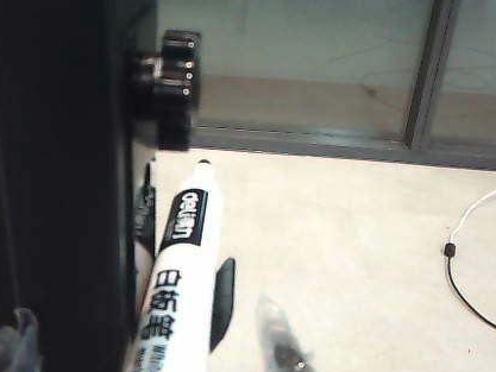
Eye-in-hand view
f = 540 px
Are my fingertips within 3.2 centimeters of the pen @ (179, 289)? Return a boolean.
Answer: True
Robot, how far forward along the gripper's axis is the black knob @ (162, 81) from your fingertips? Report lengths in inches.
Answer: 0.6 inches
